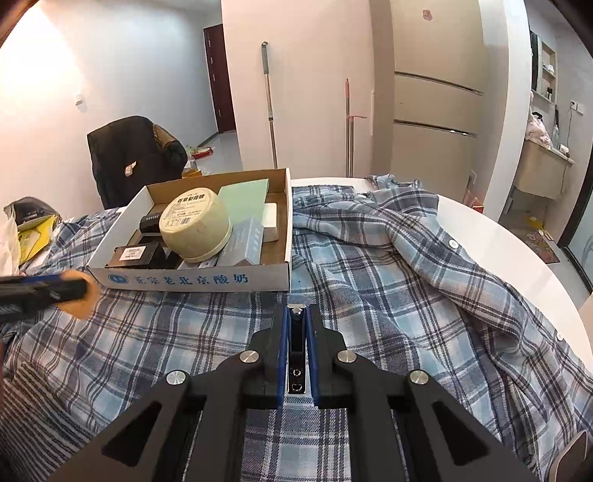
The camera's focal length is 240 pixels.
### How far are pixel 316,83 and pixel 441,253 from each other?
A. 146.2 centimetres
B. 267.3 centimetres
A. 146.2 centimetres

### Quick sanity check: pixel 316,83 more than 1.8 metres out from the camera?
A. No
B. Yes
A. No

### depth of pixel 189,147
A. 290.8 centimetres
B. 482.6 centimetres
A. 290.8 centimetres

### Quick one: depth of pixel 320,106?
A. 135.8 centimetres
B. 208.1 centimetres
A. 135.8 centimetres

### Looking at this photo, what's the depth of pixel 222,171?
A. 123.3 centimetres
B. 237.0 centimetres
B. 237.0 centimetres

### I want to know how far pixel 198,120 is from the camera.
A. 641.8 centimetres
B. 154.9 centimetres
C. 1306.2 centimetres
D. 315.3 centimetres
D. 315.3 centimetres

